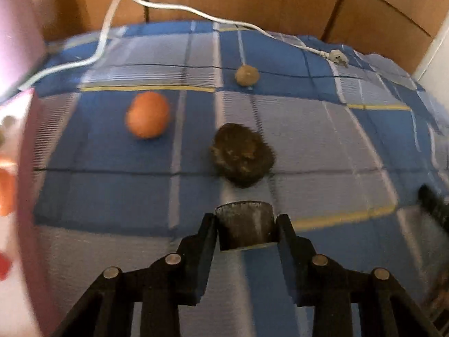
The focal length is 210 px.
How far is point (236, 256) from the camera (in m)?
0.130
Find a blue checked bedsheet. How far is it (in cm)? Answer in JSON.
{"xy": [110, 192], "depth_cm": 13.5}
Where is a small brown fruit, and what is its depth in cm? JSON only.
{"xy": [247, 75], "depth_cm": 22.5}
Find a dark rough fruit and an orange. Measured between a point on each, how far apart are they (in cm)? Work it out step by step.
Dark rough fruit: at (242, 154), depth ≈ 14.9 cm
Orange: at (148, 114), depth ≈ 15.0 cm
Gap across the image ≈ 8.0 cm
Depth gap = 15.0 − 14.9 = 0.1 cm
Distance = √(gap across the image² + depth gap²) = √(8.0² + 0.1²) = 8.0 cm
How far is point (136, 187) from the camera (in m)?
0.143
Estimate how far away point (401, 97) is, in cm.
34.3
